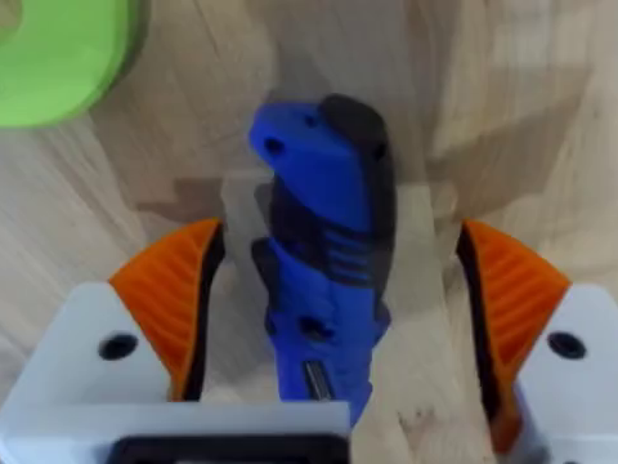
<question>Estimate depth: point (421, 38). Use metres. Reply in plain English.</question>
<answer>Roughly 0.155 meters.</answer>
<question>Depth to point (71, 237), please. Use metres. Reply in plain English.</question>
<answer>It's 0.210 meters away.</answer>
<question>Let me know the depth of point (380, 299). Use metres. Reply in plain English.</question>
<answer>Point (380, 299) sits about 0.201 meters away.</answer>
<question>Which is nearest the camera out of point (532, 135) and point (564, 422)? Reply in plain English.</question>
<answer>It's point (564, 422).</answer>
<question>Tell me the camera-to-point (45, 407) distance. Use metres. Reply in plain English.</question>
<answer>Around 0.119 meters.</answer>
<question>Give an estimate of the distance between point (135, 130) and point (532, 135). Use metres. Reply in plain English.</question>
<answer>I'd say 0.152 meters.</answer>
